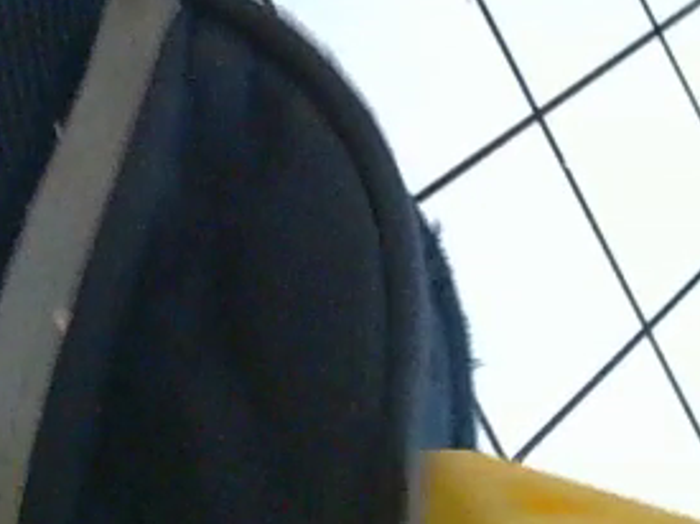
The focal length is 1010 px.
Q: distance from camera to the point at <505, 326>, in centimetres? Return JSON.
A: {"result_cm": 40.2}
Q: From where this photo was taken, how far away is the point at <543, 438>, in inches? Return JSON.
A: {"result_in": 16.0}
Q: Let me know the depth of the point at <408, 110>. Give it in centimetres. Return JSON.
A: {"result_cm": 38.6}
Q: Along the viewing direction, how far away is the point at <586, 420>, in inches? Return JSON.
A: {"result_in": 16.6}
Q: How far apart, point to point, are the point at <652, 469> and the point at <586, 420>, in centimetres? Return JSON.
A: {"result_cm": 4.1}
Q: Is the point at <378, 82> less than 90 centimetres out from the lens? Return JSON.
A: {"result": true}
